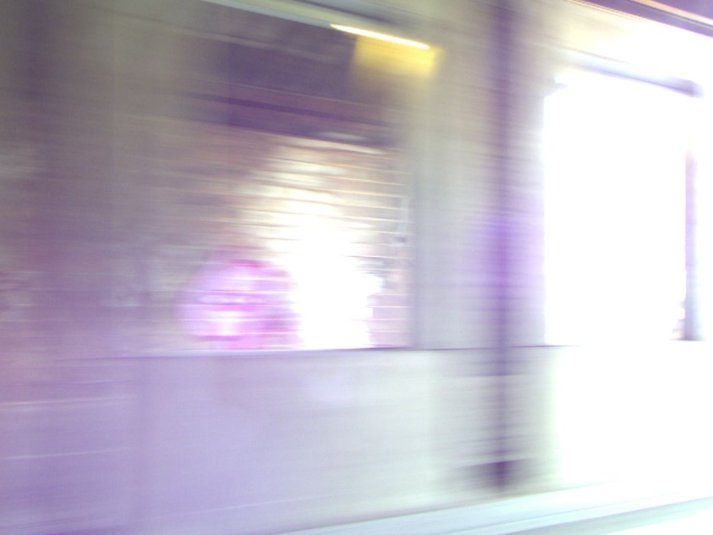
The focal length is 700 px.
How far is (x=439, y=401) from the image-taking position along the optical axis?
16.3 ft

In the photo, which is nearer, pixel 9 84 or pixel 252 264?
pixel 9 84

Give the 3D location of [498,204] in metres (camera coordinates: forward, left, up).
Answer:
(5.38, -1.11, 0.47)

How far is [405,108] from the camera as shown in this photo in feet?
17.0

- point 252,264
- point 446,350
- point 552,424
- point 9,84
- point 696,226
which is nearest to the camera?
point 9,84

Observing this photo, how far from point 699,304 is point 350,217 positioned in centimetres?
644

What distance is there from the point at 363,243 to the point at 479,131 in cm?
656

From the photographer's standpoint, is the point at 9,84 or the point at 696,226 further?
the point at 696,226

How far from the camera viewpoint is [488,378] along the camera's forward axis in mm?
5297

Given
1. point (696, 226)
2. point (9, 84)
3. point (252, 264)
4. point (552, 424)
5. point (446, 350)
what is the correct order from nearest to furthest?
point (9, 84) → point (446, 350) → point (552, 424) → point (696, 226) → point (252, 264)

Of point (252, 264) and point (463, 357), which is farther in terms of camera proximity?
point (252, 264)

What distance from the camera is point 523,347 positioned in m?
5.51

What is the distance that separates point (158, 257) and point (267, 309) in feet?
22.5

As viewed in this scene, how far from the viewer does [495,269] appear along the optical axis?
5340mm

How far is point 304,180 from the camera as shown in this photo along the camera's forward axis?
450 inches

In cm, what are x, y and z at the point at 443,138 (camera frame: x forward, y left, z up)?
(507, -63, 90)

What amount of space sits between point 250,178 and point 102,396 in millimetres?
7278

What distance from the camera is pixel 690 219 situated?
647 cm

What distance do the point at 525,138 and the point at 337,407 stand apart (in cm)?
256

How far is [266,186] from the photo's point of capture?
36.5 feet

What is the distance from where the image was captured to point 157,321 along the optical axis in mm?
4241

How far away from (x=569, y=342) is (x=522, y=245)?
86cm

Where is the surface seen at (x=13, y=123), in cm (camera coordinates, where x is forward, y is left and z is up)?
(405, 183, 75)
